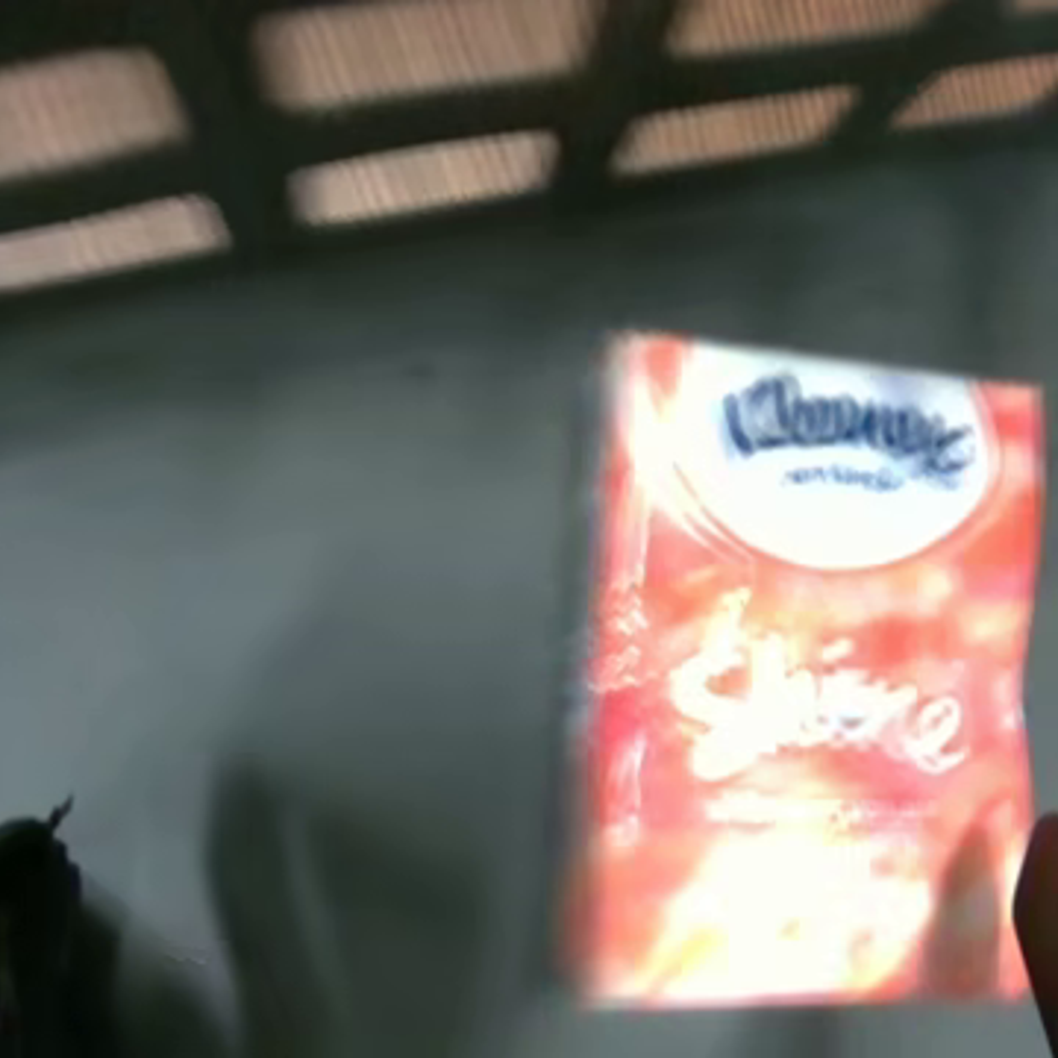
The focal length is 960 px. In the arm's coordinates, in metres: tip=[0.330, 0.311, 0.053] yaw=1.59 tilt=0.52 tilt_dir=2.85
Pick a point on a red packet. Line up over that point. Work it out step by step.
Red packet: at (806, 809)
Spot straight below the gripper: (488, 785)
Gap right in the picture ≈ 0.031 m
Gap up in the picture ≈ 0.004 m
Picture right, in the arm's axes = (cos(yaw), sin(yaw)) = (cos(1.59), sin(1.59)) = (-0.019, 1.000)
Picture up, in the arm's axes = (-sin(yaw), cos(yaw)) = (-1.000, -0.019)
Move = gap right × picture right + gap up × picture up = 0.031 × (-0.019, 1.000) + 0.004 × (-1.000, -0.019) = (-0.005, 0.031) m
Goal = tip + move = (0.330, 0.311) + (-0.005, 0.031) = (0.325, 0.342) m
Length of the move = √((-0.005)² + 0.031²) = 0.031 m
Lined up before the move (within 0.02 m)? 0.031 ≥ 0.02, so no
